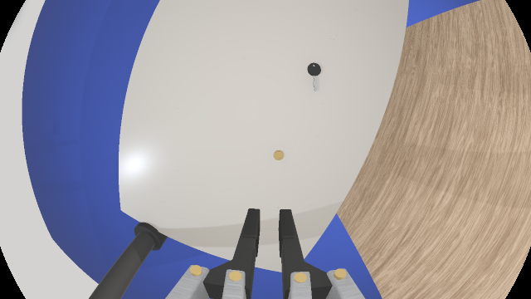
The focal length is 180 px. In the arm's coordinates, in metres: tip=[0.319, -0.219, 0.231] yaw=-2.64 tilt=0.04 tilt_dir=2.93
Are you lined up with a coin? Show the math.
Coin: pixel (278, 155)
Spot straight below the gripper: (267, 142)
Error right in the picture ~ 0.019 m
Error up in the picture ~ -0.024 m
Picture right, in the arm's axes = (cos(yaw), sin(yaw)) = (cos(-2.64), sin(-2.64)) = (-0.877, -0.481)
Picture up, in the arm's axes = (-sin(yaw), cos(yaw)) = (0.481, -0.877)
Move = error right * picture right + error up * picture up = 0.019 * (-0.877, -0.481) + (-0.024) * (0.481, -0.877) = (-0.028, 0.012) m
Target = tip + move = (0.319, -0.219) + (-0.028, 0.012) = (0.291, -0.207) m
Distance to move = sqrt((-0.028)**2 + 0.012**2) = 0.030 m
Lined up (within 0.02 m)? 0.030 >= 0.02, so no
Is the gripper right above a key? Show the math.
Key: pixel (314, 73)
Spot straight below the gripper: (267, 142)
Error right in the picture ~ 0.078 m
Error up in the picture ~ 0.120 m
Picture right, in the arm's axes = (cos(yaw), sin(yaw)) = (cos(-2.64), sin(-2.64)) = (-0.877, -0.481)
Picture up, in the arm's axes = (-sin(yaw), cos(yaw)) = (0.481, -0.877)
Move = error right * picture right + error up * picture up = 0.078 * (-0.877, -0.481) + 0.120 * (0.481, -0.877) = (-0.011, -0.143) m
Target = tip + move = (0.319, -0.219) + (-0.011, -0.143) = (0.308, -0.362) m
Distance to move = sqrt((-0.011)**2 + (-0.143)**2) = 0.143 m
Lined up (within 0.02 m)? 0.143 >= 0.02, so no
